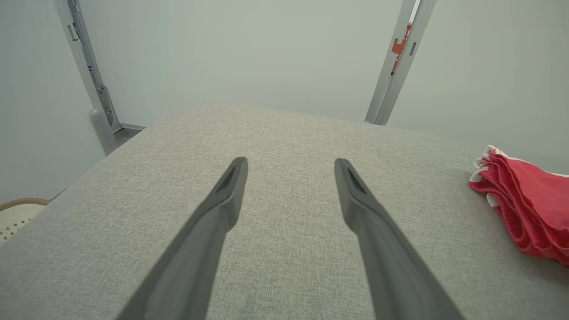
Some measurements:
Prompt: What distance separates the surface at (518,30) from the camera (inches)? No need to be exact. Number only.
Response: 21

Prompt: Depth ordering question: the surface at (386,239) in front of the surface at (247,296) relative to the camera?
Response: yes

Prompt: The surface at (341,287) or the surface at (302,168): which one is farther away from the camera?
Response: surface at (302,168)

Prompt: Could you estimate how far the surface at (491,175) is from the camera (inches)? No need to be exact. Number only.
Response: 10

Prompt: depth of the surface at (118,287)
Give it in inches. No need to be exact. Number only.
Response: 6

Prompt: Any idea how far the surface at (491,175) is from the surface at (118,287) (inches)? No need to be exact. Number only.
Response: 16

